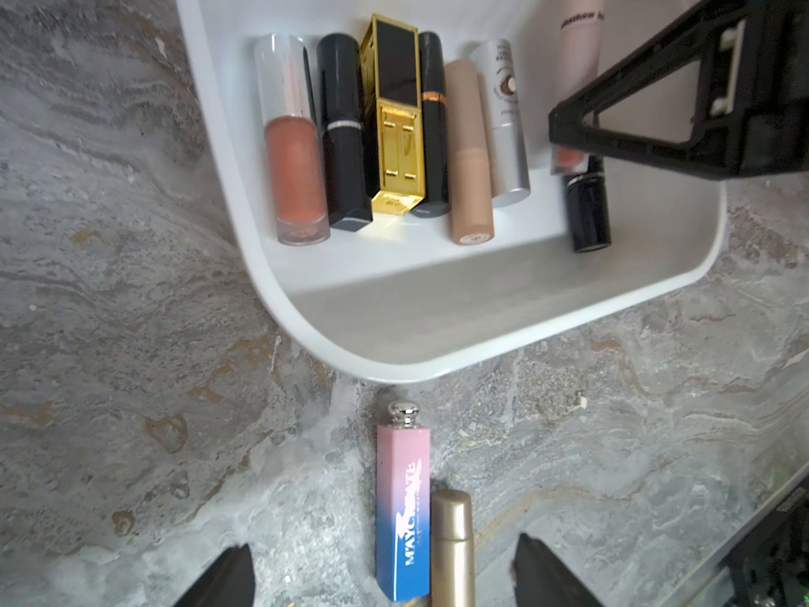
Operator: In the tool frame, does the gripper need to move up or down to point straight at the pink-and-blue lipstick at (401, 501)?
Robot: down
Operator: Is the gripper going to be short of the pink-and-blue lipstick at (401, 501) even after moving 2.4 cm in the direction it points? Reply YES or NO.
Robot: YES
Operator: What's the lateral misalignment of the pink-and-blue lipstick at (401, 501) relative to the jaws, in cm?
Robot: right 0.8 cm
